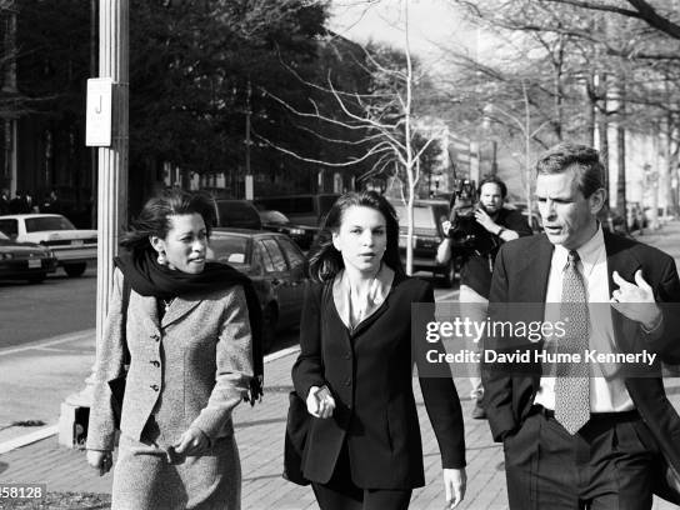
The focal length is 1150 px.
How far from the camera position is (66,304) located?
1973 cm

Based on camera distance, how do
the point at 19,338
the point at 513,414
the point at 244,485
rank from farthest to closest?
the point at 19,338, the point at 244,485, the point at 513,414

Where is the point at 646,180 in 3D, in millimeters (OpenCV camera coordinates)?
(20402, -4945, 76331)

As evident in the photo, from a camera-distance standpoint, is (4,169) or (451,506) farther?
(4,169)

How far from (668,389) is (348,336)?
23.4 ft

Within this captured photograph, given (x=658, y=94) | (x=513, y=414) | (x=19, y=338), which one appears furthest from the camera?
(x=658, y=94)

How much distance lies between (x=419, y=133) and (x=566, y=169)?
26.4 metres

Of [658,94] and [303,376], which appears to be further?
[658,94]

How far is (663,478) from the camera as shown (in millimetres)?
3664

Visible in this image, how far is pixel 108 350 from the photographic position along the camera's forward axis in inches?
166

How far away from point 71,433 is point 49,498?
793mm

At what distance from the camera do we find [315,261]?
4180mm

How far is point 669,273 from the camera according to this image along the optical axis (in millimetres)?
3572

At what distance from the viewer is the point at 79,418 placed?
6.71 meters

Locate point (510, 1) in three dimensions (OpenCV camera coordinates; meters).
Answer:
(2.43, -3.61, 16.37)

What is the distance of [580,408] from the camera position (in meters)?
3.54

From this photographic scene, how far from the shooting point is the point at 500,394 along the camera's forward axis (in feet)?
12.2

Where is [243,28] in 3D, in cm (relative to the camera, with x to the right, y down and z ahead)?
(-345, -808, 4095)

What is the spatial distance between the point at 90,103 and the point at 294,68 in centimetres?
3613

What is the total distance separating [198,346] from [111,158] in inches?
157

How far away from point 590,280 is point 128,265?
1.67 metres

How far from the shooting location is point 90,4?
3986cm

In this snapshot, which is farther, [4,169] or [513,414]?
[4,169]
